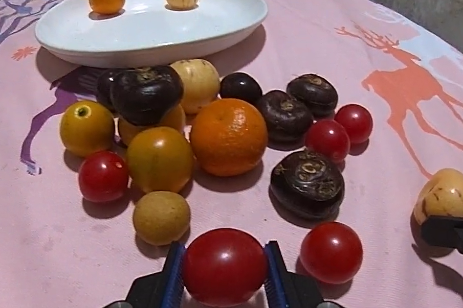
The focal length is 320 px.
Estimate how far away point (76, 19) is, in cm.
33.0
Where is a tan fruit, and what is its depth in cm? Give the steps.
Location: (160, 216)
Edge pixels: (132, 218), (190, 218)
Size in pixels = 190 - 132 = 58 px
Actual size ≈ 2.8 cm
Distance = focal length * actual size / size in pixels = 320 * 2.8 / 58 = 15.4 cm
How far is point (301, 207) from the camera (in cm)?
16.4
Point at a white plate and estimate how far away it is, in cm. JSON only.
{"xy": [149, 34], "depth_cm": 30.9}
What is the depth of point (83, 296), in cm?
13.4
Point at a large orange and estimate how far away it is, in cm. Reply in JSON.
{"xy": [228, 131], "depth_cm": 16.8}
